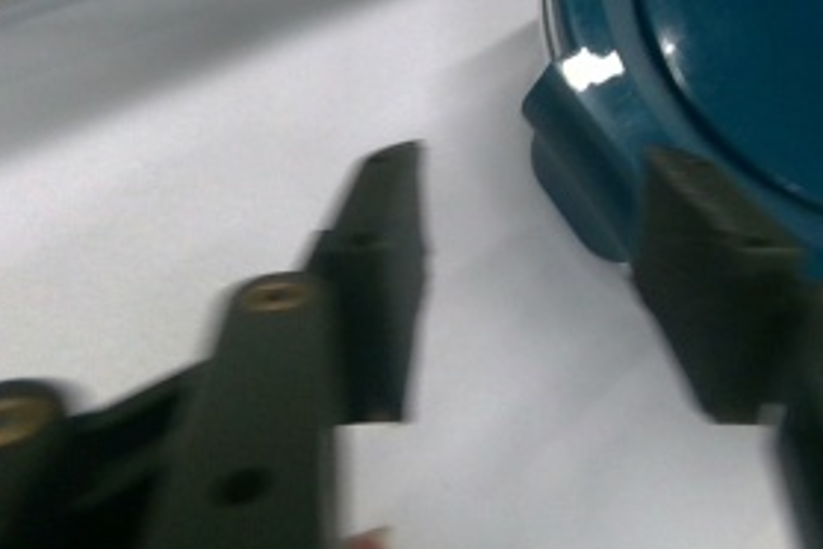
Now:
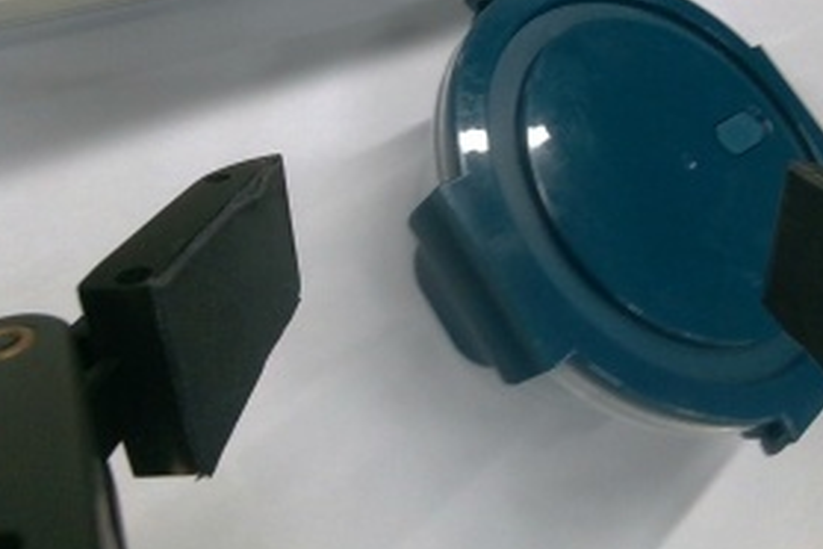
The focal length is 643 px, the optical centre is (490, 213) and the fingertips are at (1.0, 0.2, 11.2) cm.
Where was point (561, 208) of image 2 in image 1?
[696, 84]
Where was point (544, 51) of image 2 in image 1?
out of view
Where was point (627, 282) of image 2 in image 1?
[778, 157]
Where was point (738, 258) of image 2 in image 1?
out of view
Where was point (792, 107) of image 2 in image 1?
out of view
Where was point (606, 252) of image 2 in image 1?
[751, 127]
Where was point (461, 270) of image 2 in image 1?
[585, 157]
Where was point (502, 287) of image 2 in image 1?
[633, 170]
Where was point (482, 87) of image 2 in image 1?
out of view
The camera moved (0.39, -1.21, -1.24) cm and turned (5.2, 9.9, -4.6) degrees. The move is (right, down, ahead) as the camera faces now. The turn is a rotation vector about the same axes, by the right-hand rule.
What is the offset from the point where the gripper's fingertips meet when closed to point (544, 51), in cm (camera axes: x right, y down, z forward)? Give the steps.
Match in image 1: out of view, so can't triangulate
Depth ≈ 18.3 cm
Right of the camera = (x − centre x) × depth ÷ focal length = (544 − 490) × 18.3 ÷ 643 = 1.5 cm
Down from the camera = (y − centre y) × depth ÷ focal length = (51 − 213) × 18.3 ÷ 643 = -4.6 cm
From the fingertips = (right, down, depth) − fingertips = (1.5, -4.6, 18.3) − (1.0, 0.2, 11.2) = (0.5, -4.8, 7.1) cm
Between the fingers? no
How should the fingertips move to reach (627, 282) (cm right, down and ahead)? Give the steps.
Match in image 1: (778, 157)
Lens distortion: small
Corrected for the turn = (778, 157) rotated by (-5.2, -9.9, 4.6) degrees = (654, 235)
Parallax in y = 235 − 282 = -47 px
Pixels from centre = 235 − 213 = 22 px
Depth = (focal length × move down − pixels from centre × move ahead) ÷ parallax = (643 × (-1.21) − 22 × (-1.24)) ÷ (-47) = (-778.03 − (-27.28)) ÷ (-47) = -750.75 ÷ (-47) = 16.0 cm
Right of the camera = (x − centre x) × depth ÷ focal length = (627 − 490) × 16.0 ÷ 643 = 3.4 cm
Down from the camera = (y − centre y) × depth ÷ focal length = (282 − 213) × 16.0 ÷ 643 = 1.7 cm
From the fingertips = (right, down, depth) − fingertips = (3.4, 1.7, 16.0) − (1.0, 0.2, 11.2) = (2.4, 1.5, 4.8) cm
Between the fingers? no
